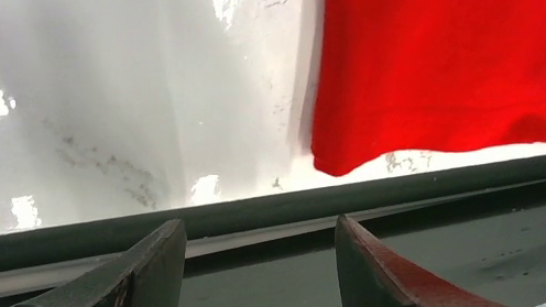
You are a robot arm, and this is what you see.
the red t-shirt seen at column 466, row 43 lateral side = right
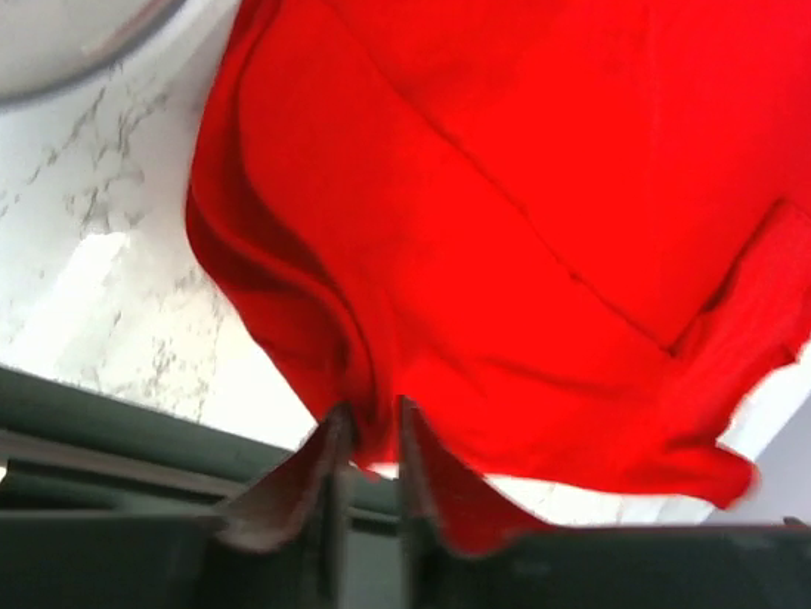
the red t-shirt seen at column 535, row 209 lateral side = right
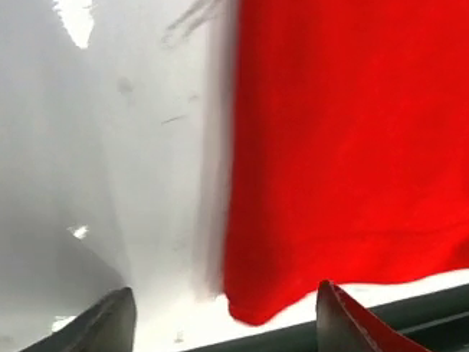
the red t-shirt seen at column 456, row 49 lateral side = right
